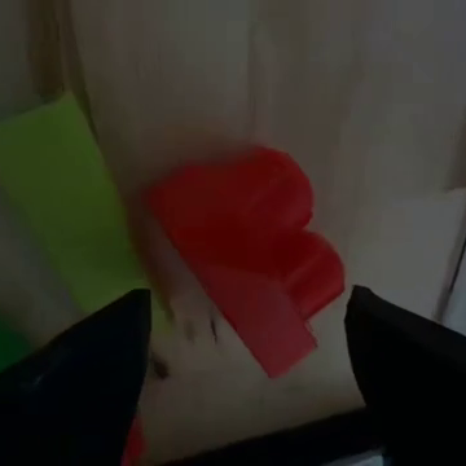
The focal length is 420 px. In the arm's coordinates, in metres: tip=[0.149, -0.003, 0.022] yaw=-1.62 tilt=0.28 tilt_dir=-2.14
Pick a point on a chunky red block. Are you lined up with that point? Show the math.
Chunky red block: at (244, 253)
Going straight down, the gripper lands at: (245, 297)
Error right in the image ≈ -0.001 m
Error up in the image ≈ 0.013 m
Image right, in the arm's axes = (cos(yaw), sin(yaw)) = (cos(-1.62), sin(-1.62)) = (-0.049, -0.999)
Image up, in the arm's axes = (-sin(yaw), cos(yaw)) = (0.999, -0.049)
Move = error right × image right + error up × image up = -0.001 × (-0.049, -0.999) + 0.013 × (0.999, -0.049) = (0.013, 0.000) m
Target = tip + move = (0.149, -0.003) + (0.013, 0.000) = (0.162, -0.003) m
Length of the move = √(0.013² + 0.000²) = 0.013 m
Lined up (within 0.02 m)? 0.013 < 0.02, so yes
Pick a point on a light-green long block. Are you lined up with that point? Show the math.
Light-green long block: at (56, 194)
Going straight down, the gripper lands at: (245, 297)
Error right in the image ≈ -0.044 m
Error up in the image ≈ 0.029 m
Image right, in the arm's axes = (cos(yaw), sin(yaw)) = (cos(-1.62), sin(-1.62)) = (-0.049, -0.999)
Image up, in the arm's axes = (-sin(yaw), cos(yaw)) = (0.999, -0.049)
Move = error right × image right + error up × image up = -0.044 × (-0.049, -0.999) + 0.029 × (0.999, -0.049) = (0.031, 0.043) m
Target = tip + move = (0.149, -0.003) + (0.031, 0.043) = (0.180, 0.040) m
Length of the move = √(0.031² + 0.043²) = 0.053 m
Lined up (within 0.02 m)? 0.053 ≥ 0.02, so no
